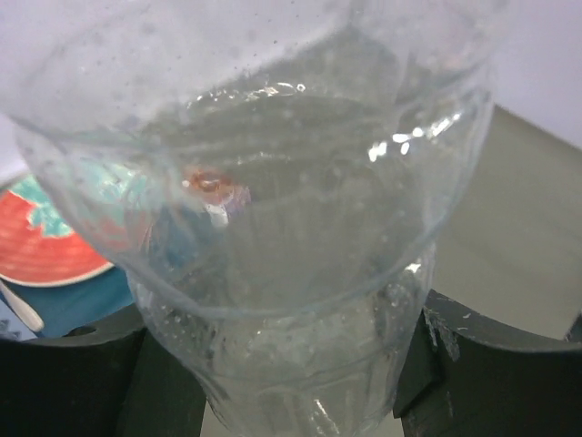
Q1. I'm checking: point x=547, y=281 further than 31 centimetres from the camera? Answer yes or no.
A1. yes

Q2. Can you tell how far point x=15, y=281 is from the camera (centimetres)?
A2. 42.2 centimetres

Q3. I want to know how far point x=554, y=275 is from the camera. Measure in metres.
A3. 0.496 metres

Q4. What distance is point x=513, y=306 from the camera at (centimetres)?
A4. 46.6 centimetres

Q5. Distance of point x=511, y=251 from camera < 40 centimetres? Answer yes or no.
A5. no

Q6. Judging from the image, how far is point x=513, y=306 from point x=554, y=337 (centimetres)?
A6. 5.6 centimetres

